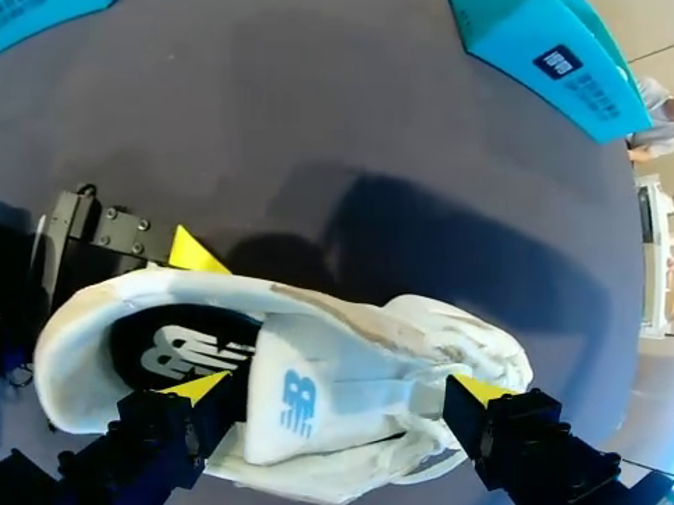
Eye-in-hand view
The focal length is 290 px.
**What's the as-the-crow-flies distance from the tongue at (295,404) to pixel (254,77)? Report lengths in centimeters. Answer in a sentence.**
A string stretched from the tongue at (295,404) to pixel (254,77) would measure 22.0 centimetres.

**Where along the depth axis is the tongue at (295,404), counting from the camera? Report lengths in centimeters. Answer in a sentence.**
Along the camera's viewing axis, the tongue at (295,404) is 9.4 centimetres out.

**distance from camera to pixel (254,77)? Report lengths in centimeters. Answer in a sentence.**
The distance from the camera to pixel (254,77) is 19.2 centimetres.

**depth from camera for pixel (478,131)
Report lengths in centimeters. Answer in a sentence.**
From the look of it, pixel (478,131) is 25.1 centimetres from the camera.

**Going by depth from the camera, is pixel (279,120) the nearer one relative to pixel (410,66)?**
yes

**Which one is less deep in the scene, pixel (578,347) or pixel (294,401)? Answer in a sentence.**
Between pixel (294,401) and pixel (578,347), the nearer to the camera turns out to be pixel (294,401).

